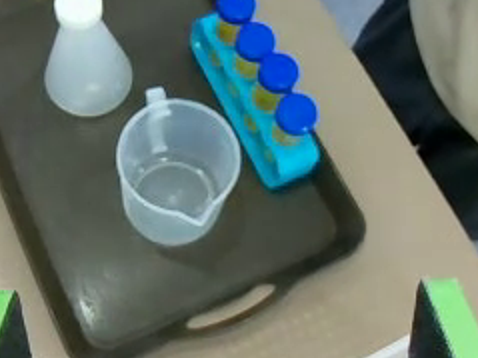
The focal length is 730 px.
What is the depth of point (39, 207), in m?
0.644
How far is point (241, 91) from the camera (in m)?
0.648
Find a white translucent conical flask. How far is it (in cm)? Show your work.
Pixel: (91, 71)
Endpoints: (53, 50), (123, 50)
Span in the image = 123 - 53 = 70 px
Real span ≈ 6.3 cm
Distance from the camera = focal length * real span / span in the image = 730 * 6.3 / 70 = 65.7 cm
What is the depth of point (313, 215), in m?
0.663
